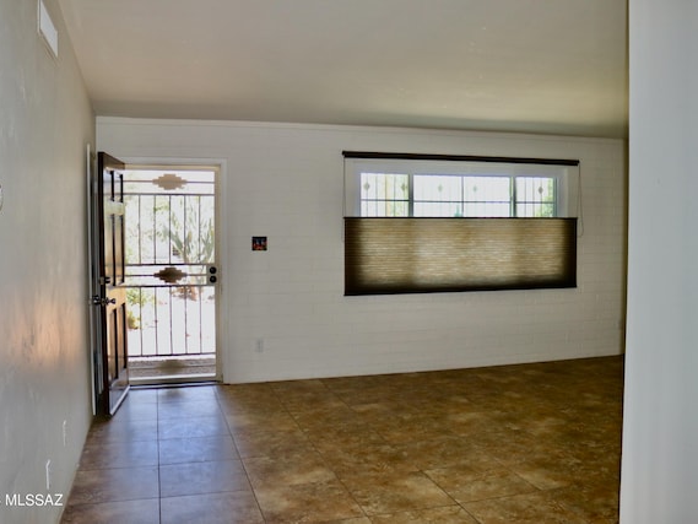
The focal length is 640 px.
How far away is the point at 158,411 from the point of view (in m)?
5.12

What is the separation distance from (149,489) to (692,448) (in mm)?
2864

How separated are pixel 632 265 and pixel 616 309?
6095 mm

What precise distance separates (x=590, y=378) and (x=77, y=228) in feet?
15.8

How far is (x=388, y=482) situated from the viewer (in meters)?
3.60

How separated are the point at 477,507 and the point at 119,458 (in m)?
2.24

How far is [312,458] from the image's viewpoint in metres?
4.02

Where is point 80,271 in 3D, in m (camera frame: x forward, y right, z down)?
(4.21, -1.78, 0.07)

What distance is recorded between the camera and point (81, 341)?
4.14 m

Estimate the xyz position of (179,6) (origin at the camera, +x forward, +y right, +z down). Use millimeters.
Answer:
(3034, -807, -1216)

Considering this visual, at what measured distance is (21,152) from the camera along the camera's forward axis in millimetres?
2315

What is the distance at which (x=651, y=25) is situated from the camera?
1720mm

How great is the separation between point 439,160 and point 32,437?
16.2 feet

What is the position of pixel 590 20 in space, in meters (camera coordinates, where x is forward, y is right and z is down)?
(3.27, 1.24, -1.24)

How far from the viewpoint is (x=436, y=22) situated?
10.7 feet

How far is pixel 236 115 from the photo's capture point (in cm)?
571

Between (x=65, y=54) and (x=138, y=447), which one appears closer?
(x=65, y=54)

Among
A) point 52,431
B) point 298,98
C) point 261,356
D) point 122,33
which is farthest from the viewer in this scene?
point 261,356

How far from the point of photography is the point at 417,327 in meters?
6.56

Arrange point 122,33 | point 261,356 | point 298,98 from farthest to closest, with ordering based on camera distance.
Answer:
point 261,356 → point 298,98 → point 122,33

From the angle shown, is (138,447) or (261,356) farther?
(261,356)

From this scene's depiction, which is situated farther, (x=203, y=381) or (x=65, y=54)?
(x=203, y=381)

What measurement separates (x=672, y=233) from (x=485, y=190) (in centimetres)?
523
